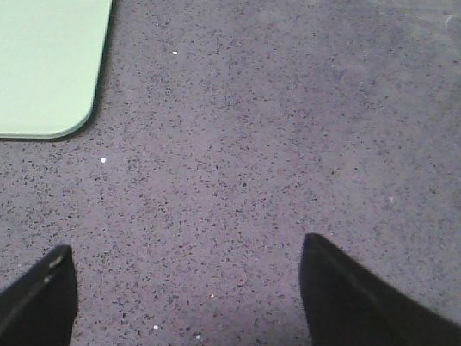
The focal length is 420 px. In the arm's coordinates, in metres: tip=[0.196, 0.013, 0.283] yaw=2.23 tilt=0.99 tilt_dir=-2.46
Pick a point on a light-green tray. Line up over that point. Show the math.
Light-green tray: at (9, 31)
Going straight down, the gripper lands: below the image
Error right in the image ≈ -0.191 m
Error up in the image ≈ 0.322 m
Image right, in the arm's axes = (cos(yaw), sin(yaw)) = (cos(2.23), sin(2.23)) = (-0.612, 0.790)
Image up, in the arm's axes = (-sin(yaw), cos(yaw)) = (-0.790, -0.612)
Move = error right · image right + error up · image up = -0.191 · (-0.612, 0.790) + 0.322 · (-0.790, -0.612) = (-0.137, -0.348) m
Target = tip + move = (0.196, 0.013) + (-0.137, -0.348) = (0.059, -0.335) m
Length of the move = √((-0.137)² + (-0.348)²) = 0.374 m
Lined up to begin with (within 0.02 m)? 0.374 ≥ 0.02, so no
